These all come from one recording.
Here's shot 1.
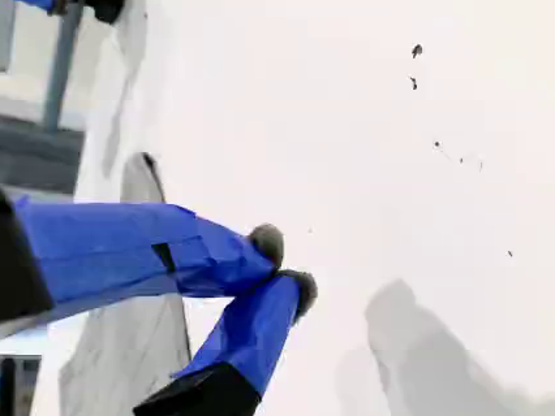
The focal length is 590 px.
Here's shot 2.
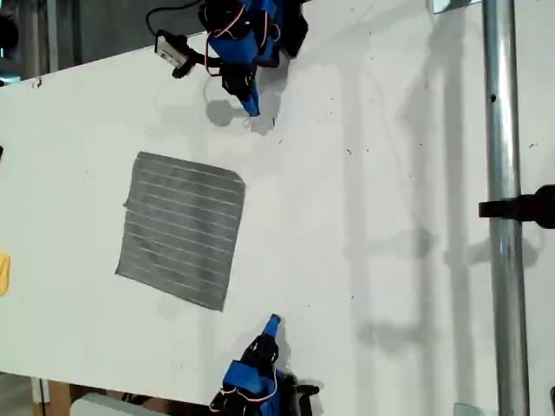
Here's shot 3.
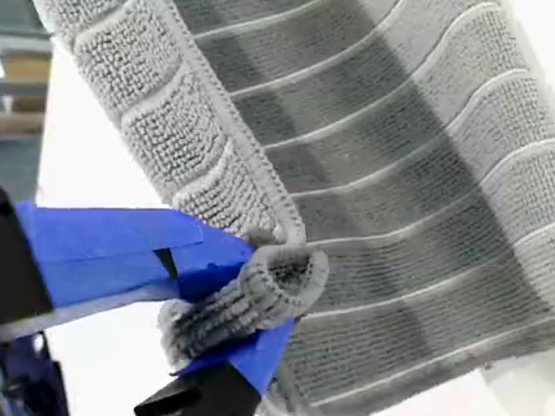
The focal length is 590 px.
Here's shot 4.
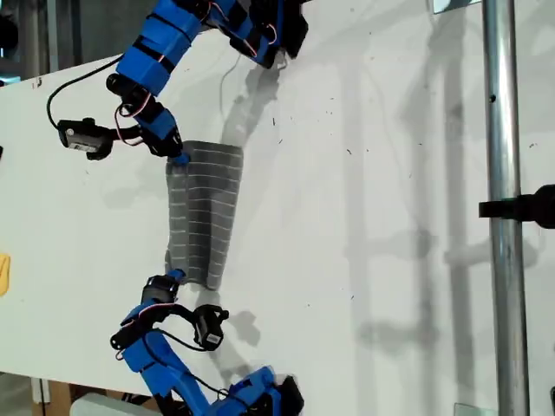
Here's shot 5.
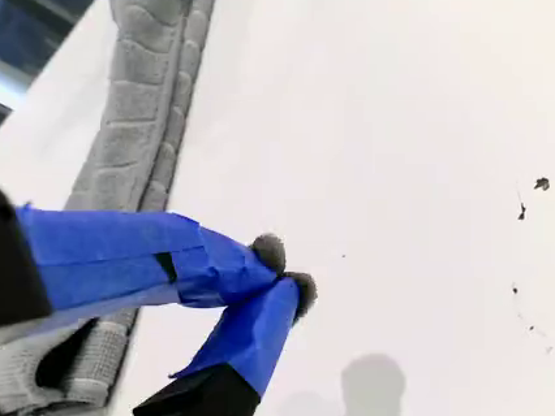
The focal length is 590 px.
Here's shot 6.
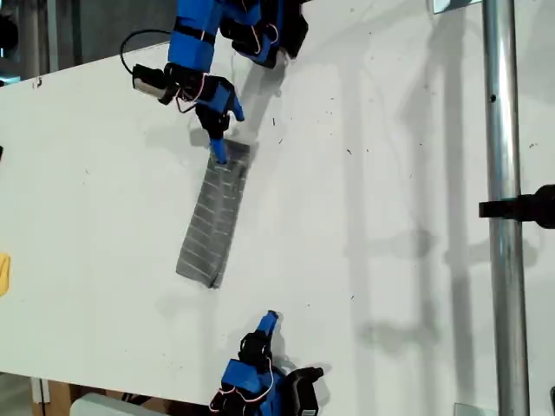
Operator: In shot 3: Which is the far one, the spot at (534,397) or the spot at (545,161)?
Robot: the spot at (534,397)
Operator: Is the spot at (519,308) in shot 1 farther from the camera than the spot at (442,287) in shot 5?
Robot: no
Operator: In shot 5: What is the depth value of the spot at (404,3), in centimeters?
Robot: around 23.0cm
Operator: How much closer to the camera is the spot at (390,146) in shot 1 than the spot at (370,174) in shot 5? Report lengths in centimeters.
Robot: 3.9cm
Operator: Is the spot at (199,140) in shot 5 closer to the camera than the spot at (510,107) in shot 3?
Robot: no
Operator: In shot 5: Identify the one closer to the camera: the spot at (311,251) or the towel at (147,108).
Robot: the spot at (311,251)
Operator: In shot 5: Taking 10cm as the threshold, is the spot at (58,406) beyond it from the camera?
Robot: yes
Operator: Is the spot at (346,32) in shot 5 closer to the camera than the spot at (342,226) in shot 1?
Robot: no
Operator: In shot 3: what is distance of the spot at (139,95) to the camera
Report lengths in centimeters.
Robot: around 15.2cm
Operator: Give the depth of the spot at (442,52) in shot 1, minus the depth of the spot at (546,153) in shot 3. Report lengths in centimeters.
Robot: -3.5cm
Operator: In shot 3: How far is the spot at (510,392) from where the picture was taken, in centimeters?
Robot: around 21.7cm
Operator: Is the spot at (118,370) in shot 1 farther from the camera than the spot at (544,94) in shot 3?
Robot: yes
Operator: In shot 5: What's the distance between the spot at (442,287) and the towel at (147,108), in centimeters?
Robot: around 24.5cm
